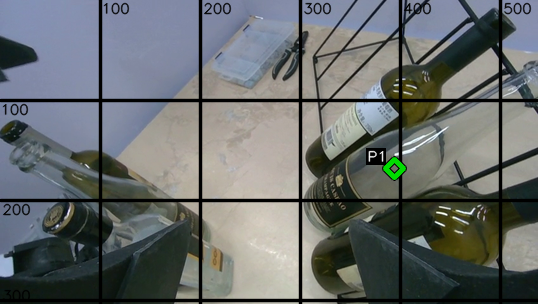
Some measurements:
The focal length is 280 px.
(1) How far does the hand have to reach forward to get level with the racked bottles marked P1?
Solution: about 4.7 inches
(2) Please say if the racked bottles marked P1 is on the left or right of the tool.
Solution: right
